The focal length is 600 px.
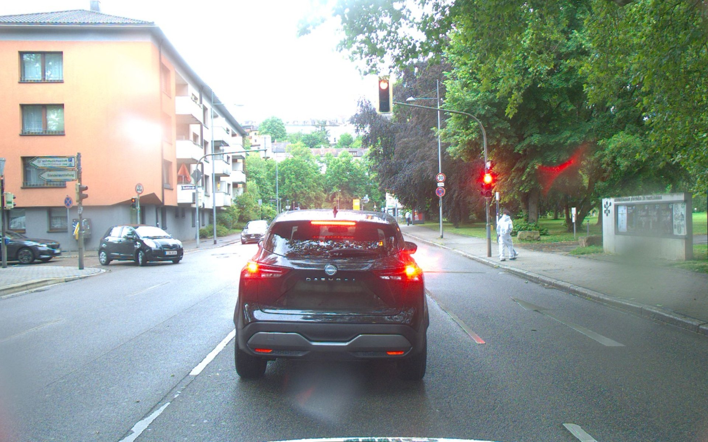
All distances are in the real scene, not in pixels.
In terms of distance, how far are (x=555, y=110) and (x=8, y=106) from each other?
98.5 ft

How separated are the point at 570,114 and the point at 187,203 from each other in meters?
26.2

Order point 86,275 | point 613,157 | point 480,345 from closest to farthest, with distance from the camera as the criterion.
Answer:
point 480,345 < point 86,275 < point 613,157

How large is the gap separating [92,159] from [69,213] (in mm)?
3307

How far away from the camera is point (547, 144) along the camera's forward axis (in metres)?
32.7

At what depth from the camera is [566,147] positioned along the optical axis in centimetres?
3408

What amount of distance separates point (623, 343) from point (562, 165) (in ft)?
89.7

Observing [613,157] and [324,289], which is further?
[613,157]

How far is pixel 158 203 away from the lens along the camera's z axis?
35.0 metres

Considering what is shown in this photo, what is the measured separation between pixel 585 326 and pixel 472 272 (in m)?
8.88

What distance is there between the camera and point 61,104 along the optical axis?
1297 inches

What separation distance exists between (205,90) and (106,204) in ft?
60.6

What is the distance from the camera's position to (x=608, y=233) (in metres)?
20.7

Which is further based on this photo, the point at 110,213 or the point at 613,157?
the point at 110,213

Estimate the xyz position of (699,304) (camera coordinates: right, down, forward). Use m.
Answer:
(5.49, 1.34, 9.64)

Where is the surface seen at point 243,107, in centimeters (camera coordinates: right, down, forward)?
(-771, -692, 3933)

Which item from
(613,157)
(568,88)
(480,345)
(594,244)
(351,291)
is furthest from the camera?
(568,88)

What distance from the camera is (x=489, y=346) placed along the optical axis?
7357mm

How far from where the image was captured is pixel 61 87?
33.0 metres

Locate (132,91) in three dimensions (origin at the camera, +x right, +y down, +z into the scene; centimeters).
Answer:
(-1270, -671, 3328)

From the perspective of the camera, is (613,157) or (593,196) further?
(593,196)

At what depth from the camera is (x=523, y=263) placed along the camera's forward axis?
19.5m

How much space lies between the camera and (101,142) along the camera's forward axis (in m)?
33.2
